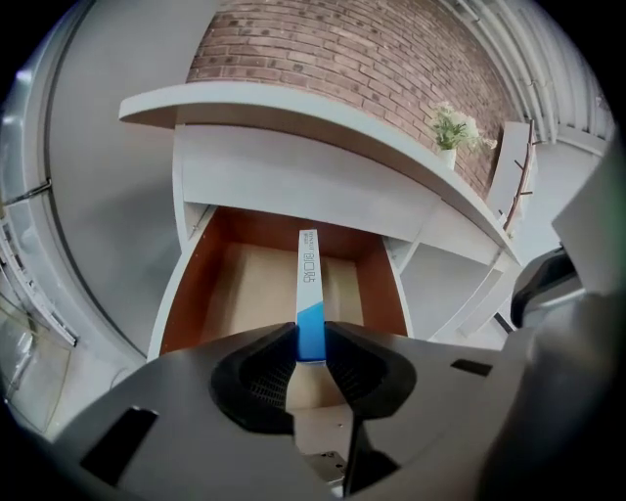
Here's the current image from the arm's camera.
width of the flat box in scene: 0.022 m
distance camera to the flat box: 0.119 m
